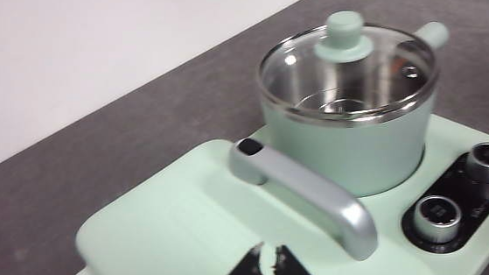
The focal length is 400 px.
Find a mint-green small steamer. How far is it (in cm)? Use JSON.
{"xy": [350, 137], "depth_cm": 31.3}
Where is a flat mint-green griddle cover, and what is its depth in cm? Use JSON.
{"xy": [202, 243], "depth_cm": 30.9}
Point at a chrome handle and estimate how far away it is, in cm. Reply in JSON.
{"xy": [306, 194], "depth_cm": 27.8}
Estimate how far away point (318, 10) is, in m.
0.793
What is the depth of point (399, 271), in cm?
26.7
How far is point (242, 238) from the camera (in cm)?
30.7
